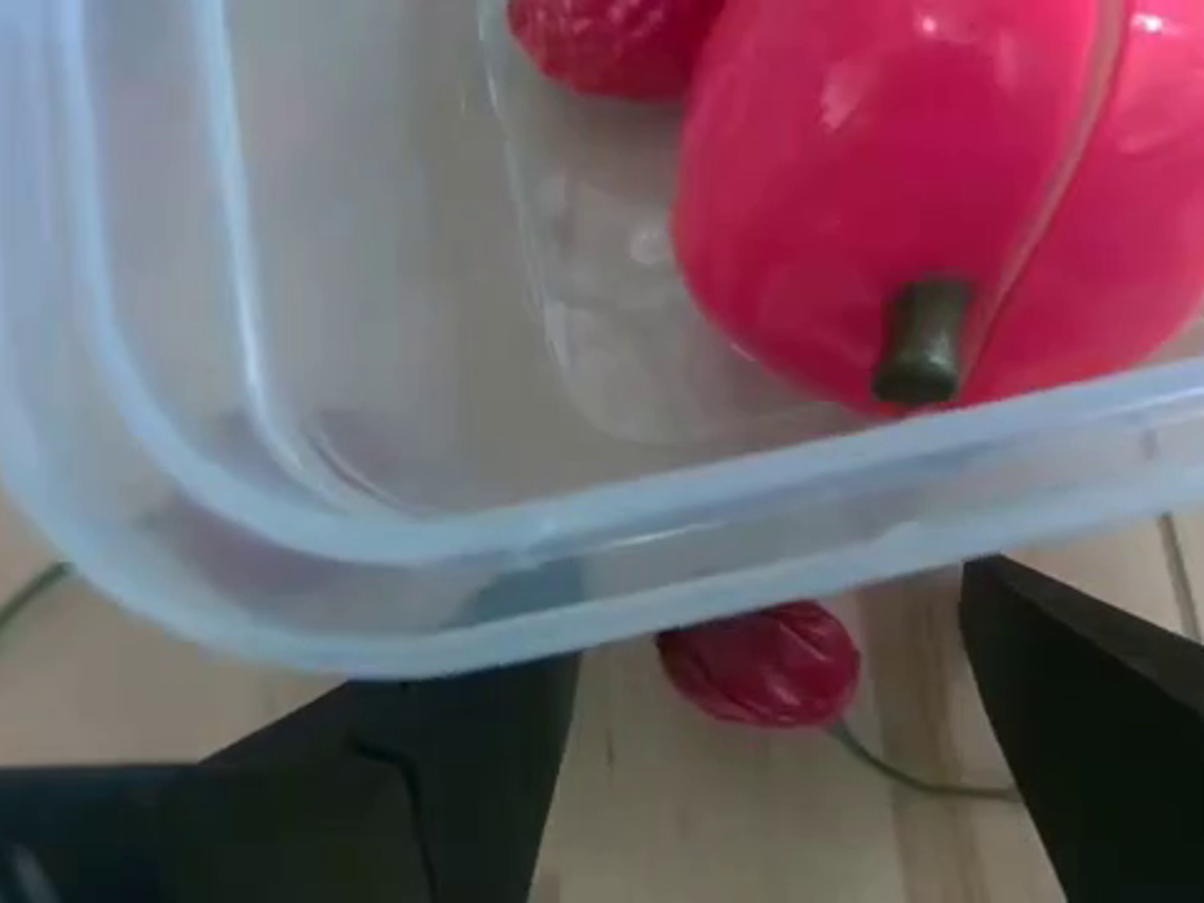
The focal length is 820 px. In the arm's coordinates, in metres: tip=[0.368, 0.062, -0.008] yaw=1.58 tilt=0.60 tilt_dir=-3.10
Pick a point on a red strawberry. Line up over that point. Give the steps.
Red strawberry: pixel (615, 48)
Going straight down, the gripper lands at: (798, 588)
Gap right in the image: about -0.023 m
Gap up in the image: about 0.066 m
Image right, in the arm's axes = (cos(yaw), sin(yaw)) = (cos(1.58), sin(1.58)) = (-0.009, 1.000)
Image up, in the arm's axes = (-sin(yaw), cos(yaw)) = (-1.000, -0.009)
Move = gap right * image right + gap up * image up = -0.023 * (-0.009, 1.000) + 0.066 * (-1.000, -0.009) = (-0.066, -0.024) m
Target = tip + move = (0.368, 0.062) + (-0.066, -0.024) = (0.302, 0.038) m
Length of the move = sqrt((-0.066)^2 + (-0.024)^2) = 0.070 m
Lined up before the move (within 0.02 m)? 0.070 >= 0.02, so no
